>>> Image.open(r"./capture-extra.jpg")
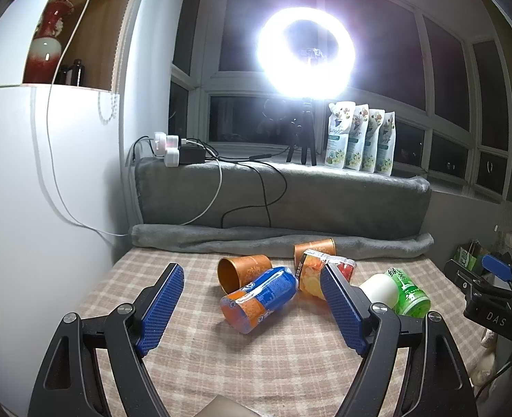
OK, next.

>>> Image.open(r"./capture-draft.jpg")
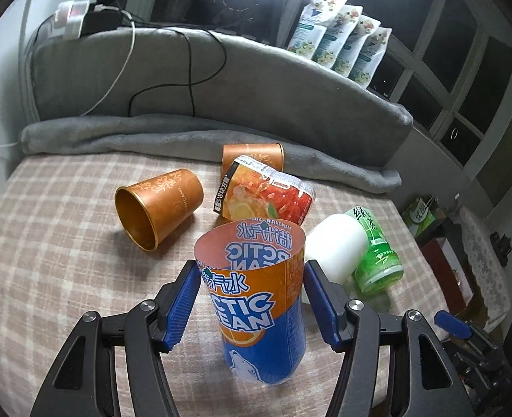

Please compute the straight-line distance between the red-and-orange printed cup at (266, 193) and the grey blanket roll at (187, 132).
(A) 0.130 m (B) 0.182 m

(B) 0.182 m

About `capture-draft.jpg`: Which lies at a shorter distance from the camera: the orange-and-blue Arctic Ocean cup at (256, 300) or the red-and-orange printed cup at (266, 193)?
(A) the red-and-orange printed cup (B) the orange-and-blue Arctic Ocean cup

(B) the orange-and-blue Arctic Ocean cup

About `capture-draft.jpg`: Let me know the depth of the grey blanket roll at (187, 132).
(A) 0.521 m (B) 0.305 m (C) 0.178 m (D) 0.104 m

(B) 0.305 m

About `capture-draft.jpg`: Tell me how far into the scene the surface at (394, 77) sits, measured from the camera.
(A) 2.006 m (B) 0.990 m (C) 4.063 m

(B) 0.990 m

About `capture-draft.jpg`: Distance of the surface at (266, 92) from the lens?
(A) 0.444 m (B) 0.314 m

(B) 0.314 m

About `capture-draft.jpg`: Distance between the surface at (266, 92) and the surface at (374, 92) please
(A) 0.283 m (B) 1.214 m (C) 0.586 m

(B) 1.214 m

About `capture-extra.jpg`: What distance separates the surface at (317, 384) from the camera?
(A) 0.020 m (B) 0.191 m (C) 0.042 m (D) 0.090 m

(B) 0.191 m

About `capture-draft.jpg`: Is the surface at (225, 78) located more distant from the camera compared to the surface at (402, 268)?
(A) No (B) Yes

(B) Yes

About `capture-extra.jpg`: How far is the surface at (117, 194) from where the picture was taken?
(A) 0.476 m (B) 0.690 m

(A) 0.476 m

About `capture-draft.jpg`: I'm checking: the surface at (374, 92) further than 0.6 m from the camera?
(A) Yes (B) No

(A) Yes

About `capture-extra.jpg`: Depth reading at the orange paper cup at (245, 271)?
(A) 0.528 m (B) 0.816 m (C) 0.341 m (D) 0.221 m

(C) 0.341 m

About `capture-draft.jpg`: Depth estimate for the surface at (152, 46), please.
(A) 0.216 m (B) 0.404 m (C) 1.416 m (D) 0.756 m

(A) 0.216 m

